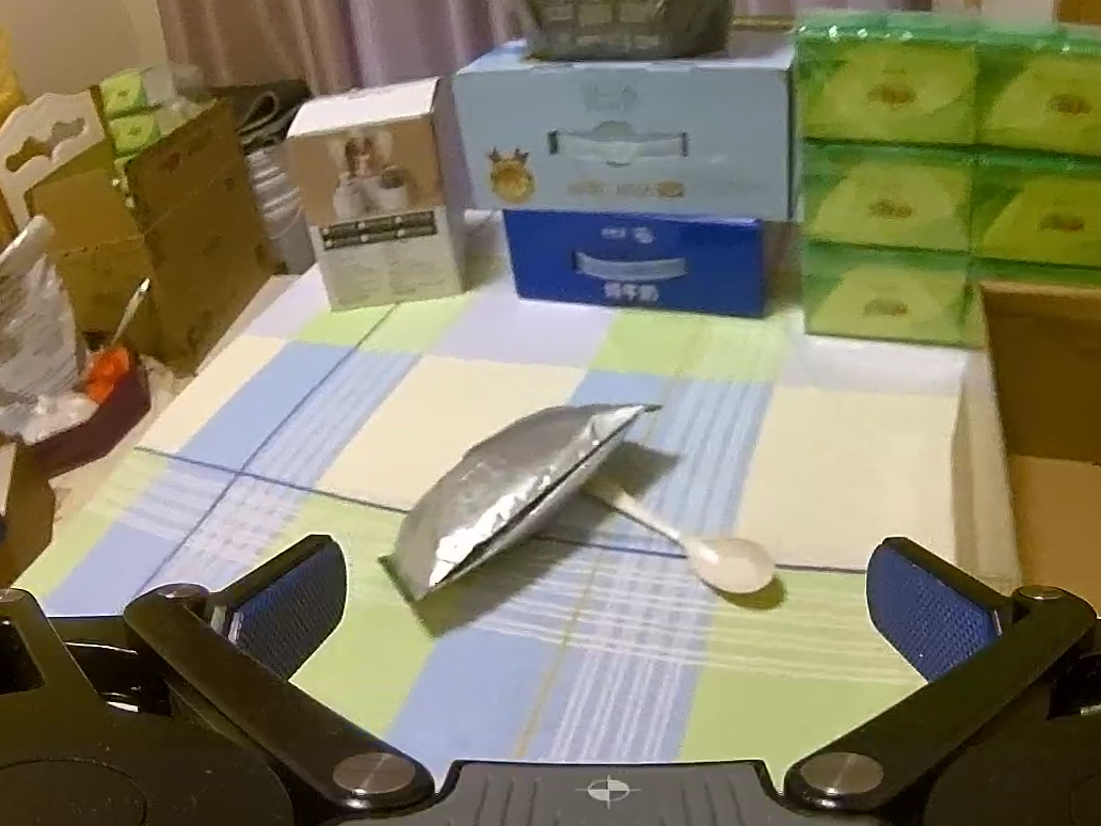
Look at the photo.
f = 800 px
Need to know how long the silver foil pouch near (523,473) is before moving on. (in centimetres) ~16.1 centimetres
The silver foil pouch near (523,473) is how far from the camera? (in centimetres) ~45.6 centimetres
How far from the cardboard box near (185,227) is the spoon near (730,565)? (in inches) ~48.0 inches
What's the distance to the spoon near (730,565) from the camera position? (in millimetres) ~430 millimetres
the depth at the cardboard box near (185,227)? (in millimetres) ~1266 millimetres
